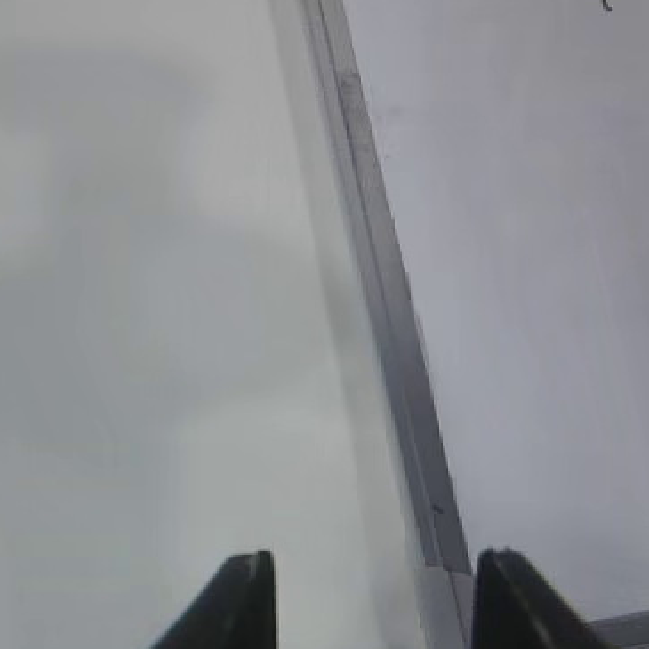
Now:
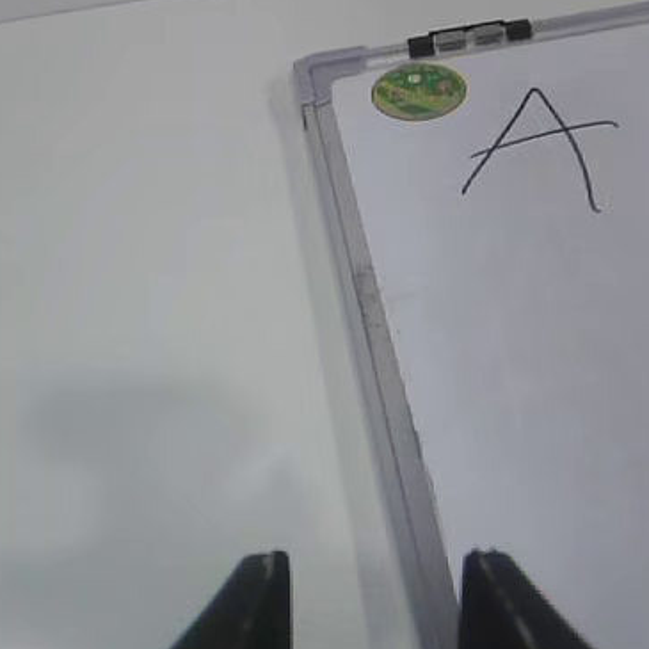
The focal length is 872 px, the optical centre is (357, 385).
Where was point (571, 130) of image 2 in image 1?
out of view
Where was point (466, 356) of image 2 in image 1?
[459, 187]
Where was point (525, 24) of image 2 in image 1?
out of view
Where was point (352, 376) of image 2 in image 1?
[338, 205]
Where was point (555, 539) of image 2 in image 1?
[542, 389]
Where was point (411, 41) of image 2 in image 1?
out of view
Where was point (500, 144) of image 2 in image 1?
out of view
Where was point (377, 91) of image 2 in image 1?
out of view
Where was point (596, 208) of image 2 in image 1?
[607, 7]
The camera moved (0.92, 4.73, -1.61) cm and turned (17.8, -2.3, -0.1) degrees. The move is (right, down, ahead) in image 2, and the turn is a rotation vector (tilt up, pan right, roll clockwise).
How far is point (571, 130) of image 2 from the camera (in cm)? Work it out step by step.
In image 1: out of view, so can't triangulate
Depth by eye ≈ 48.8 cm
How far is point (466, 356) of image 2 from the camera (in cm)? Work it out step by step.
In image 1: (459, 187)
Lens distortion: small
Corrected for the turn = (459, 187) rotated by (-17.8, 2.3, 0.1) degrees = (493, 461)
Shift in y = 461 − 356 = 105 px
Pixels from centre = 461 − 385 = 76 px
Depth = (focal length × move down − pixels from centre × move ahead) ÷ shift = (872 × 4.73 − 76 × (-1.61)) ÷ 105 = (4124.56 − (-122.36)) ÷ 105 = 4246.92 ÷ 105 = 40.4 cm
